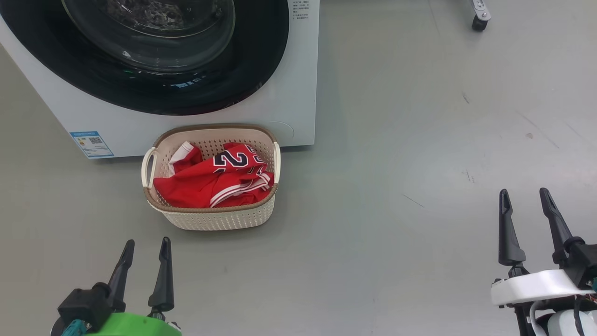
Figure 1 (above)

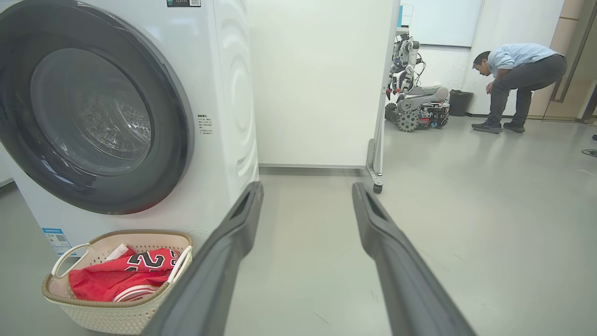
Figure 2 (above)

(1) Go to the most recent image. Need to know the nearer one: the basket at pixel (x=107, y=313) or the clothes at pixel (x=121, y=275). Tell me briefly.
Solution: The basket is in front.
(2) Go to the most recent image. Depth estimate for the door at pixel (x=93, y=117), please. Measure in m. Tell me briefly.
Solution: Roughly 0.567 metres.
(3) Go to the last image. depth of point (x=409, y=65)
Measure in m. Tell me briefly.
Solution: Looks like 2.390 metres.
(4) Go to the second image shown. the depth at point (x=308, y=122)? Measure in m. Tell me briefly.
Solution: The camera is 1.191 metres from point (x=308, y=122).
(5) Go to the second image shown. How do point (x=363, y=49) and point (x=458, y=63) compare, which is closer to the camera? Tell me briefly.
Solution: Point (x=363, y=49) is closer.
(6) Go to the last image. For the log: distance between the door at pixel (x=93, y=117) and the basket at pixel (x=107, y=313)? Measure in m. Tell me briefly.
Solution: Somewhere around 0.475 metres.
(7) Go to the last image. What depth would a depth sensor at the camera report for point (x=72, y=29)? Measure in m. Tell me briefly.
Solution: Point (x=72, y=29) sits about 0.427 metres away.
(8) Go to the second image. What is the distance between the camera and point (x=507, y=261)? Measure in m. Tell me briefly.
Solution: Point (x=507, y=261) sits about 0.759 metres away.
